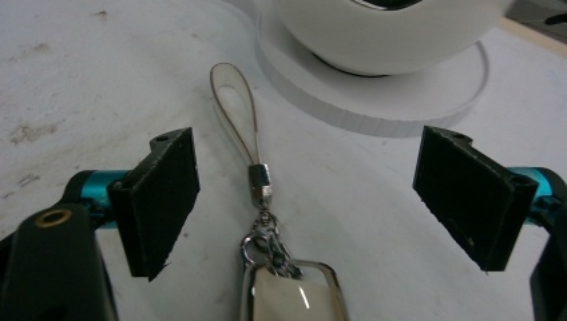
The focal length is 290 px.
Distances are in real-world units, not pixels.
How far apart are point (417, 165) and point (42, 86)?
210 millimetres

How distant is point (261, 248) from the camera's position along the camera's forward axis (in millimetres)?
122

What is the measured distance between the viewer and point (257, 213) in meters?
0.139

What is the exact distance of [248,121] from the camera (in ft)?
0.561

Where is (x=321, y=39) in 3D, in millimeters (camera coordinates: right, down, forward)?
(20, -64, 153)

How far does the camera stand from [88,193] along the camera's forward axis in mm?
77

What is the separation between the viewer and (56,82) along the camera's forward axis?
17.6 centimetres

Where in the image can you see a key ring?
[290, 286]

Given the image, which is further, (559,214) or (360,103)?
(360,103)

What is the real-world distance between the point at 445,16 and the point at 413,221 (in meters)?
0.094

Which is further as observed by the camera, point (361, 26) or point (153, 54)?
point (153, 54)

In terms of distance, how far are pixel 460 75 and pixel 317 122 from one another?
0.344 ft

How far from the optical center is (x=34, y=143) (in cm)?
15.0

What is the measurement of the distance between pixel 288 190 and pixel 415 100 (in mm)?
96

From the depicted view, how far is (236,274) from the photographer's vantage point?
0.123 m

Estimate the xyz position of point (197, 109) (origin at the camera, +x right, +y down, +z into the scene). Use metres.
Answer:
(-0.051, -0.030, 0.173)

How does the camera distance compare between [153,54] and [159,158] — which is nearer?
[159,158]

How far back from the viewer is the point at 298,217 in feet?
0.459
